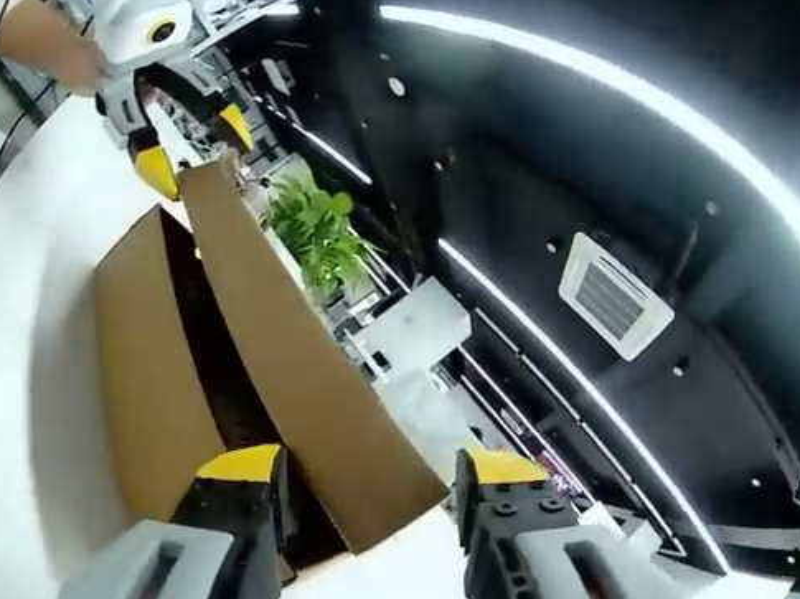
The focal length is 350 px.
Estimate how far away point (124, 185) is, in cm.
42.4
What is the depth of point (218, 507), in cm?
6.8
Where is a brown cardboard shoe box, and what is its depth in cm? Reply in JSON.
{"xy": [258, 352], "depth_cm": 14.7}
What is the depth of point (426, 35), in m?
2.300
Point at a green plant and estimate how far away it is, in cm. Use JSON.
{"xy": [305, 216], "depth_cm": 81.6}
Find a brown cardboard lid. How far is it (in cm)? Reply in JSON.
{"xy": [360, 464], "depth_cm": 10.9}
